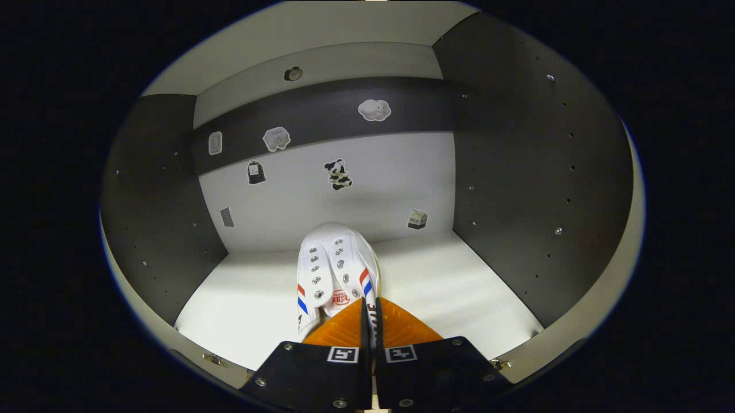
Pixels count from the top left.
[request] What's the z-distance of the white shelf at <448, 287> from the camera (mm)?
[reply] 209
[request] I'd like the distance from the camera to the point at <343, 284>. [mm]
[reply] 153
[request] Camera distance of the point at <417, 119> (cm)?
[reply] 25.6
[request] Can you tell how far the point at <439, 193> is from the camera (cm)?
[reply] 31.2
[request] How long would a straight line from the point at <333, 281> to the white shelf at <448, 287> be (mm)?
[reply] 154
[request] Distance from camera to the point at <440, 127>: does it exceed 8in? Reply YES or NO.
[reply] YES.
